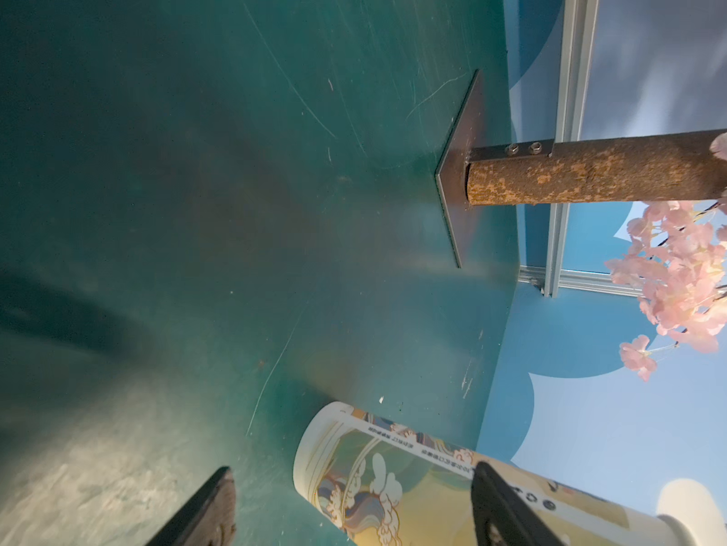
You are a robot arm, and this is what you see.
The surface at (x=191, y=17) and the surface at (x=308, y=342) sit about 13.8 centimeters from each other.
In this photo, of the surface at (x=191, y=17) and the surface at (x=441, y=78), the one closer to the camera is the surface at (x=191, y=17).
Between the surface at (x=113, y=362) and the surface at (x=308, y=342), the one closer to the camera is the surface at (x=113, y=362).
